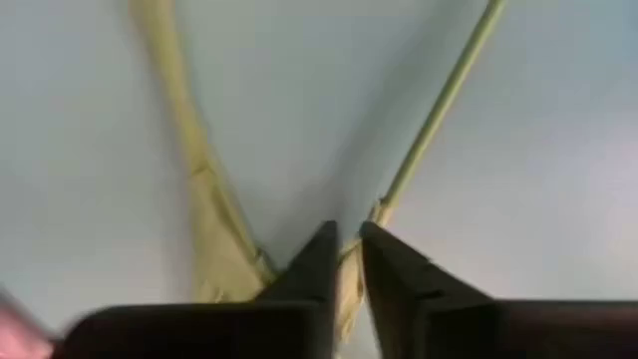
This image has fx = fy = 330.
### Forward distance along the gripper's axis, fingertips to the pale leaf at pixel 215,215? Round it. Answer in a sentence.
The approach depth from the fingertips to the pale leaf at pixel 215,215 is about 3 centimetres.

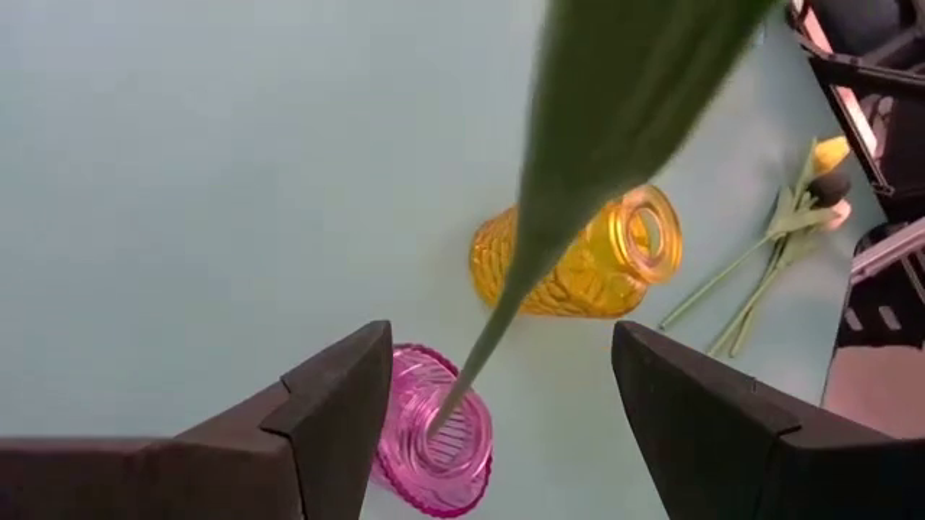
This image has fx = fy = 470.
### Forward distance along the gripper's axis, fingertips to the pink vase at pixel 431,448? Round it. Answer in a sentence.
The approach depth from the fingertips to the pink vase at pixel 431,448 is about 4 centimetres.

